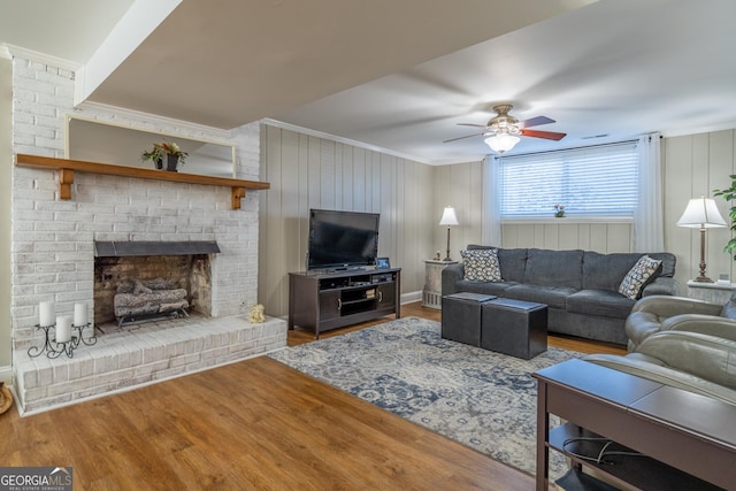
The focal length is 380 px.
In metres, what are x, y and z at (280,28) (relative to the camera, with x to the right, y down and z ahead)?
(-0.44, -1.08, 1.91)

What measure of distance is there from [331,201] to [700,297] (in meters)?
4.21

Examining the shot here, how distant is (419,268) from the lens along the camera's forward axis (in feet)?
21.7

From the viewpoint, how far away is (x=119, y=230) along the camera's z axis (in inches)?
126

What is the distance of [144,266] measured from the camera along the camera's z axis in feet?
12.0

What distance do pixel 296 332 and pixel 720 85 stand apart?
458 centimetres

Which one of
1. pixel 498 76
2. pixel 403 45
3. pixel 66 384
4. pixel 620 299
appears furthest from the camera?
pixel 620 299

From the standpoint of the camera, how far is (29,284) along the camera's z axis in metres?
2.79

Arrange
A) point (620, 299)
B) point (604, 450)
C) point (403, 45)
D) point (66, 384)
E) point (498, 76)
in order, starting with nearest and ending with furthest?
1. point (604, 450)
2. point (403, 45)
3. point (66, 384)
4. point (498, 76)
5. point (620, 299)

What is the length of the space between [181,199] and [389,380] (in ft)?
8.13

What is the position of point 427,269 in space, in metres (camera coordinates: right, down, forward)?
(0.94, 0.38, 6.12)

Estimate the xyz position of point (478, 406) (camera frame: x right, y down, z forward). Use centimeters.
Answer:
(75, 108, 259)

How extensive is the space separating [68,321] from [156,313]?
3.23ft

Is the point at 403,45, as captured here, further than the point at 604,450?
Yes

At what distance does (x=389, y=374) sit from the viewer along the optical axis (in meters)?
3.16

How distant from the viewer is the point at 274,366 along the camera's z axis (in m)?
3.34

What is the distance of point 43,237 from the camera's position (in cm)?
284

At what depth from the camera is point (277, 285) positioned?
4578mm

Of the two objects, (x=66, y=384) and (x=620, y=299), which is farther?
(x=620, y=299)

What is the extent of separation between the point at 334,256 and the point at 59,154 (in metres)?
2.76

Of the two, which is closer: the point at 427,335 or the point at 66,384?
the point at 66,384

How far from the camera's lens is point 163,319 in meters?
3.69

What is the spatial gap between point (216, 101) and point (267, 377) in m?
2.22
